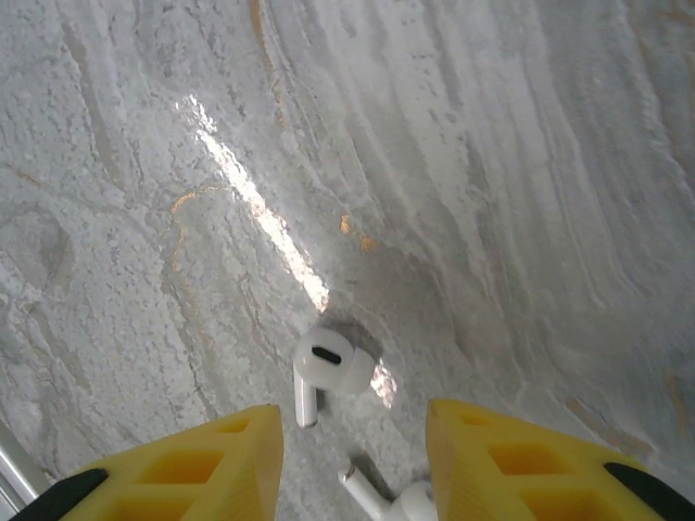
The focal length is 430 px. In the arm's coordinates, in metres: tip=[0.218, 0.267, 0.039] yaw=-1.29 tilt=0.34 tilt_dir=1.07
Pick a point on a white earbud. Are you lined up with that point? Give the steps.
White earbud: at (329, 364)
Where the gripper would land: (376, 369)
Gap right in the image ≈ -0.012 m
Gap up in the image ≈ 0.002 m
Image right, in the arm's axes = (cos(yaw), sin(yaw)) = (cos(-1.29), sin(-1.29)) = (0.277, -0.961)
Image up, in the arm's axes = (-sin(yaw), cos(yaw)) = (0.961, 0.277)
Move = gap right × image right + gap up × image up = -0.012 × (0.277, -0.961) + 0.002 × (0.961, 0.277) = (-0.001, 0.012) m
Goal = tip + move = (0.218, 0.267) + (-0.001, 0.012) = (0.217, 0.279) m
Distance to move = √((-0.001)² + 0.012²) = 0.012 m
Lined up (within 0.02 m)? 0.012 < 0.02, so yes
